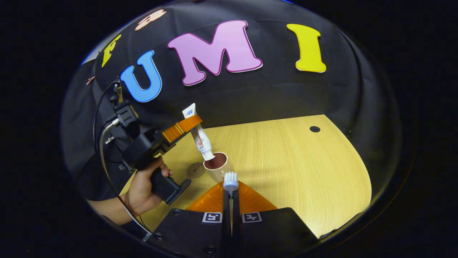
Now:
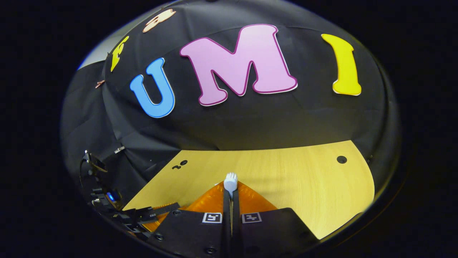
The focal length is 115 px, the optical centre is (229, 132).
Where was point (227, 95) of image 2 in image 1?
[205, 75]
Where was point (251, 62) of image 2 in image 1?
[224, 49]
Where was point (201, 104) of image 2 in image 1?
[184, 84]
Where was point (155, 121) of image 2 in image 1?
[143, 105]
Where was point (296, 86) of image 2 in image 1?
[261, 65]
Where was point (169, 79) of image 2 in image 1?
[158, 66]
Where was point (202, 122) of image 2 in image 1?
[185, 101]
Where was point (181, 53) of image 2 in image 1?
[169, 45]
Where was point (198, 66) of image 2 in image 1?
[182, 55]
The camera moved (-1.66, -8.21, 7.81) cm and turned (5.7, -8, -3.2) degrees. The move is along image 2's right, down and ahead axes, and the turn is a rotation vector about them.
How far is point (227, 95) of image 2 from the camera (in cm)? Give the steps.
Same point in image 1: (205, 75)
Lens distortion: too large to triangulate
Estimated depth ≈ 37.4 cm
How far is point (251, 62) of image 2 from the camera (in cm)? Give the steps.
Same point in image 1: (224, 49)
Lens distortion: too large to triangulate
Estimated depth ≈ 28.4 cm
